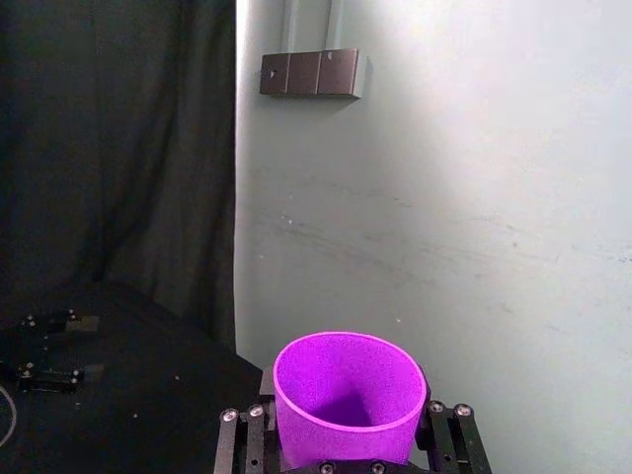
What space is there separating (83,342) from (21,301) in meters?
0.236

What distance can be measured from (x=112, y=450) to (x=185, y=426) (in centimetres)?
8.5

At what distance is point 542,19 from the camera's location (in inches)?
23.53

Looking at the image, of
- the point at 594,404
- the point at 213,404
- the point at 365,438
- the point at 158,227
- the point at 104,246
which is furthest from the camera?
the point at 158,227

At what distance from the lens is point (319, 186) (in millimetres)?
891

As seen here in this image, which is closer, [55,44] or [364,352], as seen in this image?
[364,352]

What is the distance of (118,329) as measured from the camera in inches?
27.43

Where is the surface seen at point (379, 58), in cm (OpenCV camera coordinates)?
(12.8, -35.8, 77.4)

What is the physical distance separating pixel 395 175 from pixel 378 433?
702mm

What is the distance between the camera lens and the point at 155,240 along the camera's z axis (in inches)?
38.25

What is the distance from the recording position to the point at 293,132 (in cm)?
92.2

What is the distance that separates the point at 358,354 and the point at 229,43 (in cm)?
92.5

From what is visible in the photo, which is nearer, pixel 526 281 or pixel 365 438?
pixel 365 438

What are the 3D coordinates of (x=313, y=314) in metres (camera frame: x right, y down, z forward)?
(-0.005, 0.185, 0.940)

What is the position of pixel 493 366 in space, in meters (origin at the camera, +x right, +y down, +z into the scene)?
(0.320, 0.233, 0.695)

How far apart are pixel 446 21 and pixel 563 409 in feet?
2.276

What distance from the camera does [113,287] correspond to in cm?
86.9

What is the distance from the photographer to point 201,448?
467mm

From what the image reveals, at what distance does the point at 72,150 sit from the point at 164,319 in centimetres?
39.5

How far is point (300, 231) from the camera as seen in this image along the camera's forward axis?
936 millimetres

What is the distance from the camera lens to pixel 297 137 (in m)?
0.917

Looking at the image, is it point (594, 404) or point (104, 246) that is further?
point (104, 246)

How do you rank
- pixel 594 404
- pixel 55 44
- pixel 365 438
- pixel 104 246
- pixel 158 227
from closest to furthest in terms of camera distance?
pixel 365 438, pixel 594 404, pixel 55 44, pixel 104 246, pixel 158 227
